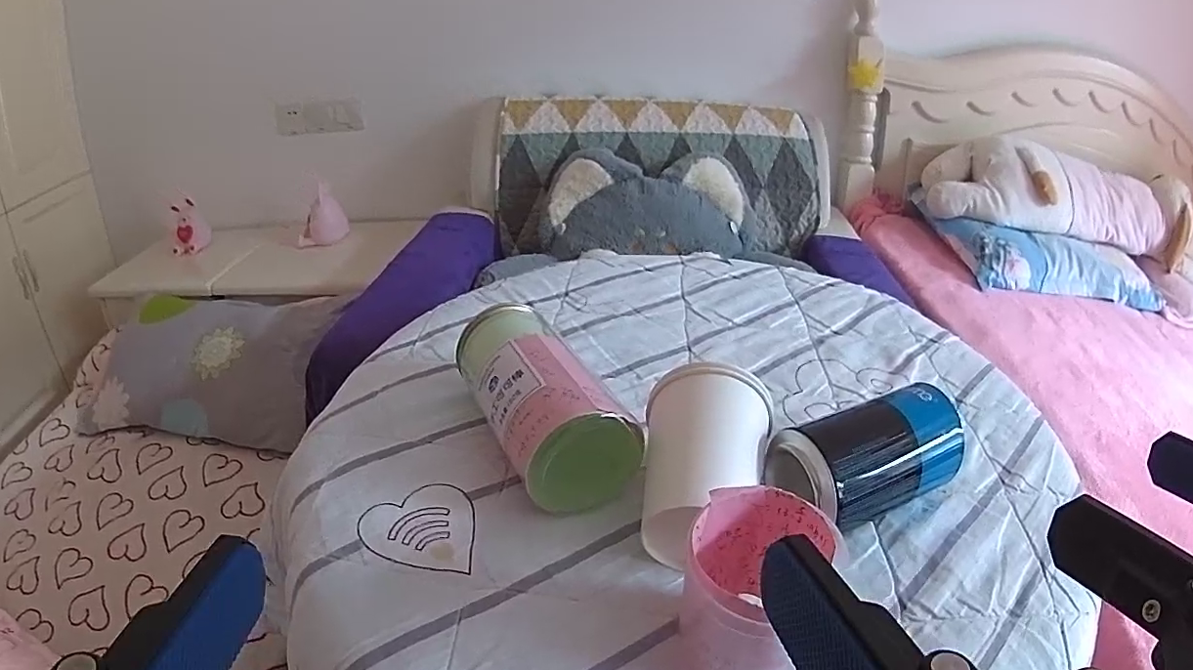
Fingers open to 0.05 meters. Is the pink-and-green canister too wide for them? Yes or no? yes
how far and which way, in camera directions (left/right, up/down, forward/back), is the pink-and-green canister at pixel (547, 423) from the blue-and-black can at pixel (879, 452)? (Unit: m) left by 0.168 meters, up by 0.016 meters, forward by 0.032 meters
